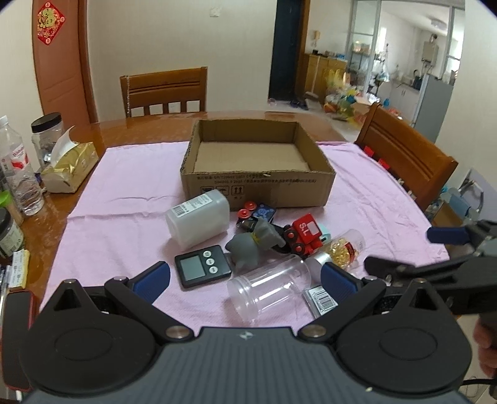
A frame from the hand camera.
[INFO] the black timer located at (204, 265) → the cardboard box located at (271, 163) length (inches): 11.2
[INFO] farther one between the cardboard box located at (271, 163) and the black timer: cardboard box
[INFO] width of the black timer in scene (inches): 2.7
